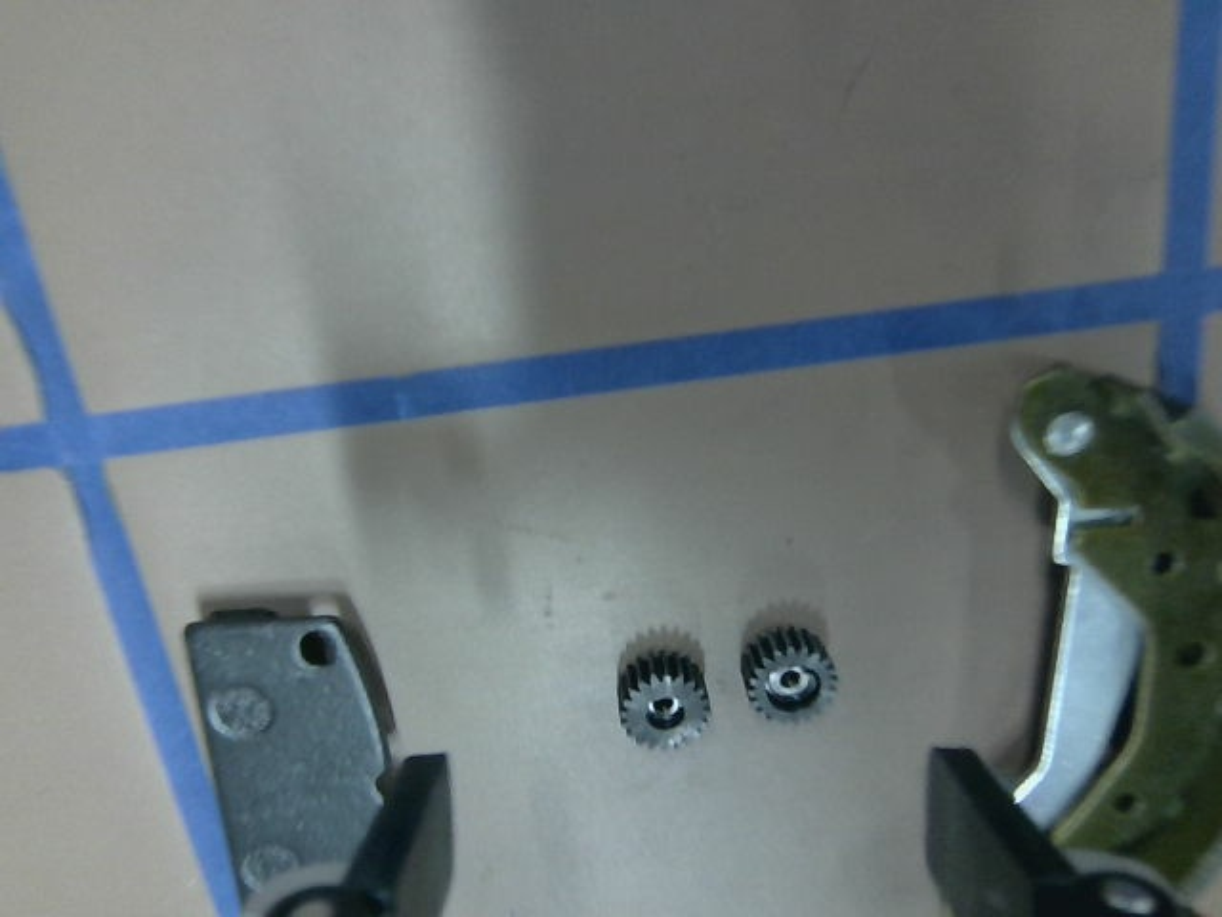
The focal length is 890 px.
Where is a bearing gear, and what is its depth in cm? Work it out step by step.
Position in the image: (663, 696)
Edge pixels: (664, 652), (664, 747)
Size in pixels = 747 - 652 = 95 px
Actual size: about 2.4 cm
Distance from the camera = focal length * actual size / size in pixels = 890 * 2.4 / 95 = 22.5 cm
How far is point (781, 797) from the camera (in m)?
0.23
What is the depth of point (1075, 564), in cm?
19.6
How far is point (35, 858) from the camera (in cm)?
22.4
